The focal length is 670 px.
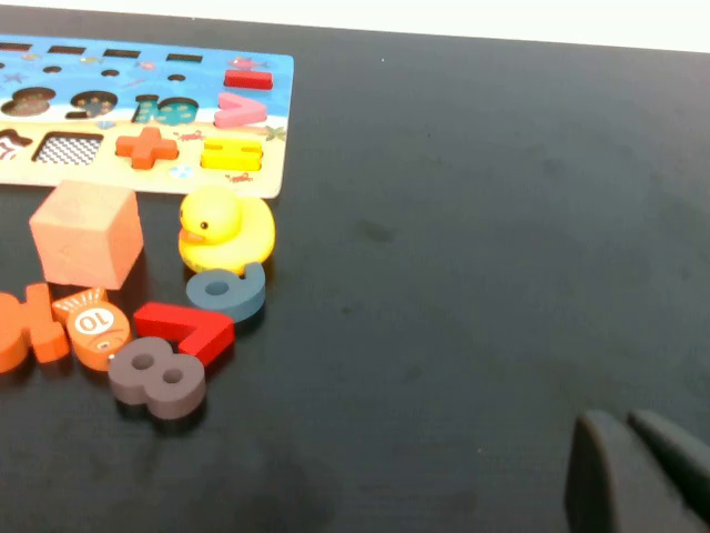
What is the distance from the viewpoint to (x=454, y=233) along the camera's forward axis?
0.340 metres

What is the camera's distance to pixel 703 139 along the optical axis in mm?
444

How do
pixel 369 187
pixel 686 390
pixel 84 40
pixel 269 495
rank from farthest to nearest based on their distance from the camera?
1. pixel 84 40
2. pixel 369 187
3. pixel 686 390
4. pixel 269 495

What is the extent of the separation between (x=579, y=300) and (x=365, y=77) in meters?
0.232

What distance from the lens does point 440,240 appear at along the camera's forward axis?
335 mm

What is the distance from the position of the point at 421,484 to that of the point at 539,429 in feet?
0.180

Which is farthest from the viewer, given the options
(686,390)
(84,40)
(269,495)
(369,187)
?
(84,40)

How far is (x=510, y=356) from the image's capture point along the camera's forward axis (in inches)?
11.20

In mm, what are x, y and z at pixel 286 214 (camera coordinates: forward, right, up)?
(338, -30, 30)

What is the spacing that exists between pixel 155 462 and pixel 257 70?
0.289m

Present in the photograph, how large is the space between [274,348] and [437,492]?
0.085m

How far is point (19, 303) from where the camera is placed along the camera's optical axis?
268 mm

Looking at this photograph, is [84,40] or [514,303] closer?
[514,303]

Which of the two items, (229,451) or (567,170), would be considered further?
(567,170)

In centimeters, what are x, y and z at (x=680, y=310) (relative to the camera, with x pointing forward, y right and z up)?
(31.5, 15.6, -1.7)

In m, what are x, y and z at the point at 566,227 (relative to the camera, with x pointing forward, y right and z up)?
(0.353, 0.115, 0.025)

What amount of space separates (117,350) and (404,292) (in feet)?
0.412

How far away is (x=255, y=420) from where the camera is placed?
25.0 cm

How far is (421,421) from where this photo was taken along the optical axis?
10.14 inches

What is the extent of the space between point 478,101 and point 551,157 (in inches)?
2.93

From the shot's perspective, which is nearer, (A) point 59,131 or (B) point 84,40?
(A) point 59,131

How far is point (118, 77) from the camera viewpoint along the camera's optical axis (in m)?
0.422

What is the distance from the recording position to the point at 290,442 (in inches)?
9.65
